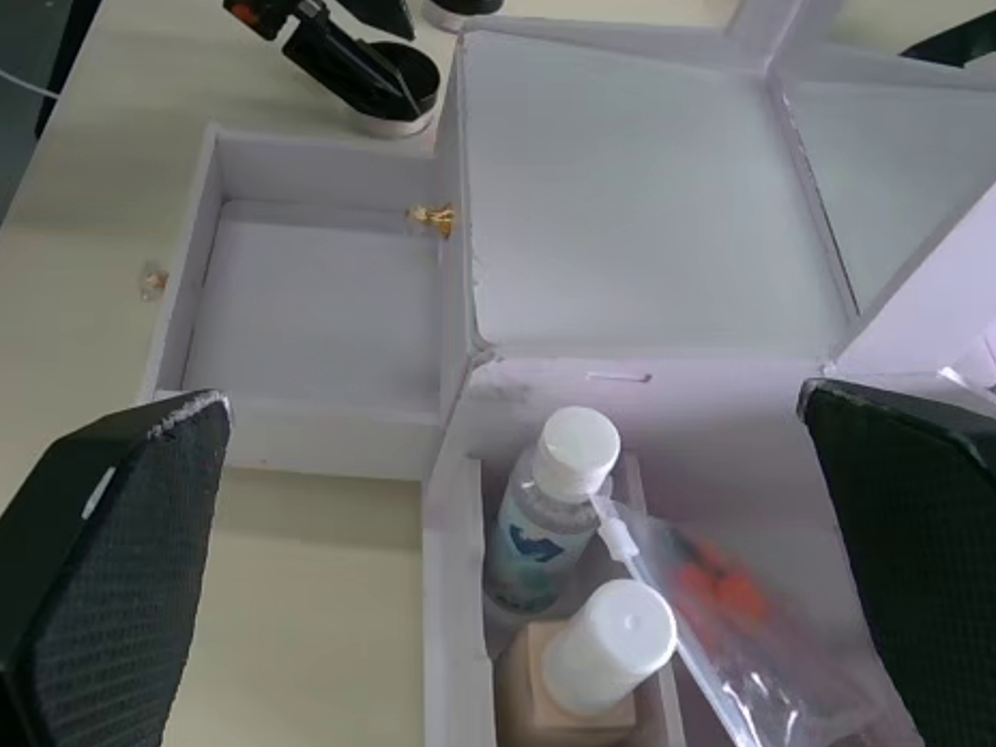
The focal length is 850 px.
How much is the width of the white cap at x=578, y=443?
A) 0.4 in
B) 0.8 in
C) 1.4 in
B
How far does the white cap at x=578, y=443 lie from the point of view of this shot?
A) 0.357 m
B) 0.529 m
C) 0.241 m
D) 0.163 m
C
